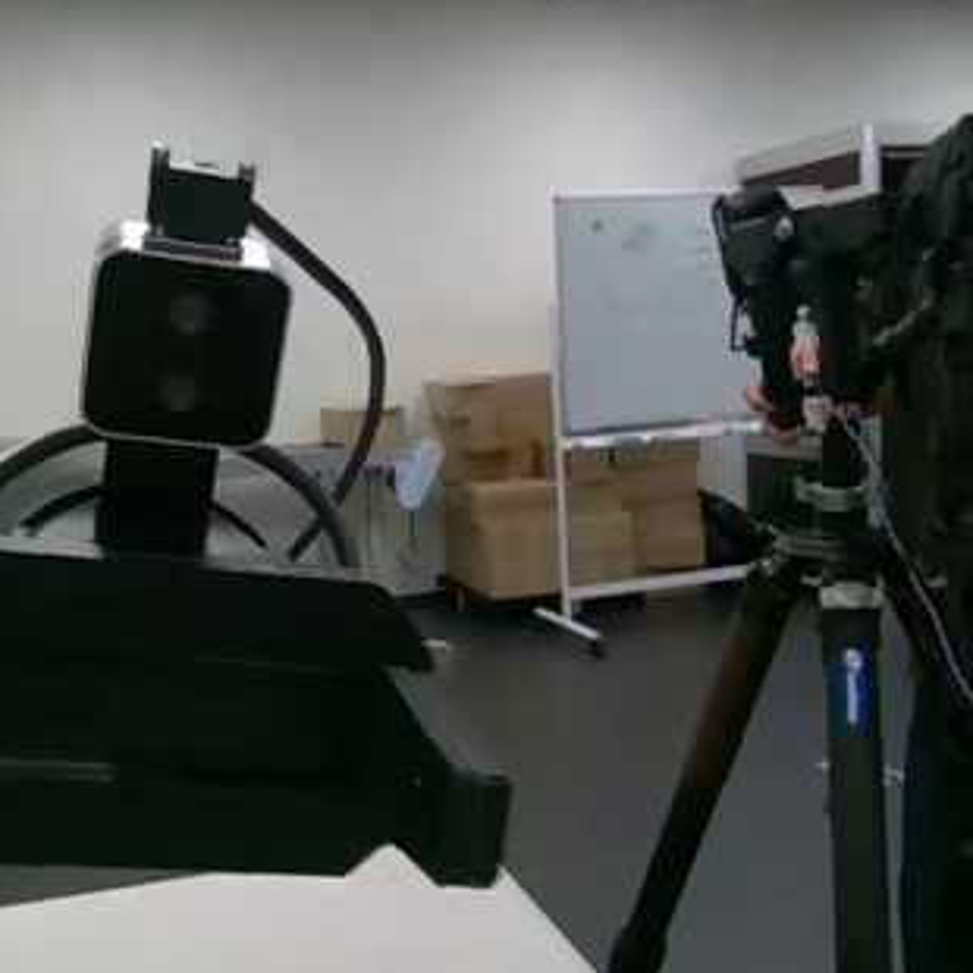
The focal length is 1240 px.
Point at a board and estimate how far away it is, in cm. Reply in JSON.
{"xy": [645, 309], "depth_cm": 479.1}
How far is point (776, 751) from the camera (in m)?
3.503
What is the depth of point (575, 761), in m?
3.481
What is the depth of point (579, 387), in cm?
477.6
